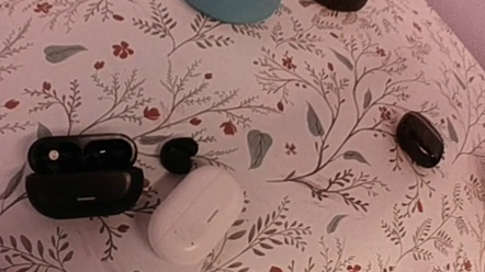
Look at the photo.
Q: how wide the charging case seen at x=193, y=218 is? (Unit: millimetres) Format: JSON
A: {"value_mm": 39}
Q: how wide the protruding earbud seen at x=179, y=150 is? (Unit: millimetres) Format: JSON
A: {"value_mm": 23}
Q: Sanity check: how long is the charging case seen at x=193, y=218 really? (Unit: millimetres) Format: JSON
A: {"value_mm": 65}
